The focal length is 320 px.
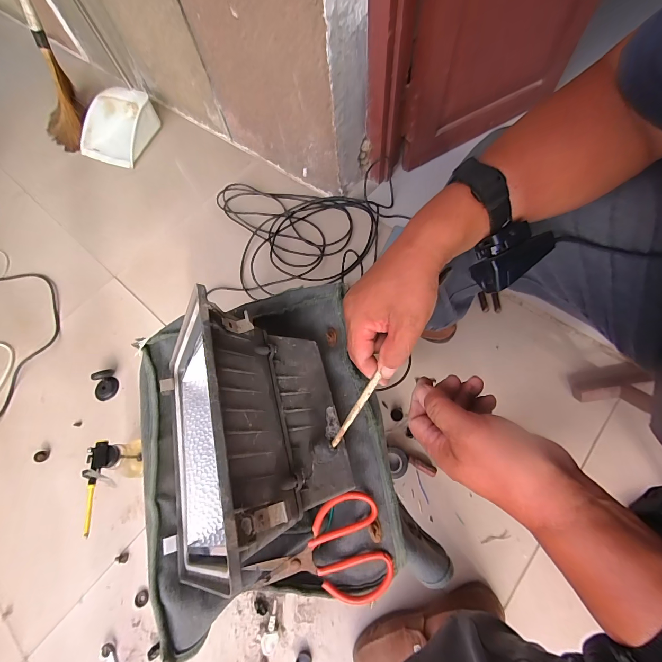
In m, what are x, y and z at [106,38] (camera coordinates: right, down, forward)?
(-0.800, -1.042, 1.136)

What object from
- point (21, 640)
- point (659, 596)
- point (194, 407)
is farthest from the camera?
point (21, 640)

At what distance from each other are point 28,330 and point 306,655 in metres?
1.006

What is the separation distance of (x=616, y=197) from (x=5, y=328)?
4.236 feet

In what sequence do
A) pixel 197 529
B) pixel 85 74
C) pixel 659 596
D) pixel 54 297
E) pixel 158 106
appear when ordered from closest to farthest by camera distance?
pixel 659 596 < pixel 197 529 < pixel 54 297 < pixel 158 106 < pixel 85 74

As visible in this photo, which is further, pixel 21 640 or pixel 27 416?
pixel 27 416

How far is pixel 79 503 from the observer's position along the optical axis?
0.677 meters

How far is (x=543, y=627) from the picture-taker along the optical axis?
1.750ft

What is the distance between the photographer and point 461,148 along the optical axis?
3.272 feet

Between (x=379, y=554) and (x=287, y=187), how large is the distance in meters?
1.023

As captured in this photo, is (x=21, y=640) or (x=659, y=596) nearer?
(x=659, y=596)

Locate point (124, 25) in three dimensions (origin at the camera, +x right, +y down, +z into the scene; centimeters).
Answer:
(-67.4, -99.9, 104.2)

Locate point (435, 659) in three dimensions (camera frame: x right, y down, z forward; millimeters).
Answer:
(140, 440, 428)

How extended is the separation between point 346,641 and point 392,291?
0.655 metres

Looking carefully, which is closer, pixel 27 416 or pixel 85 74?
pixel 27 416

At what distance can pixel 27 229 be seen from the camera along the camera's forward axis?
3.364 ft

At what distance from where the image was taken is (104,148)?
1.185 meters

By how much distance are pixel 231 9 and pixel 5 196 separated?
1005 millimetres

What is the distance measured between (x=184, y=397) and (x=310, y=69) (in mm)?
718

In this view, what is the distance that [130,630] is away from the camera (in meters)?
0.584

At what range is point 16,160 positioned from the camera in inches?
46.07

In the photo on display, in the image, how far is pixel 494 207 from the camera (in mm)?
262

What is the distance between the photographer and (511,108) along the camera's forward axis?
98.7 cm
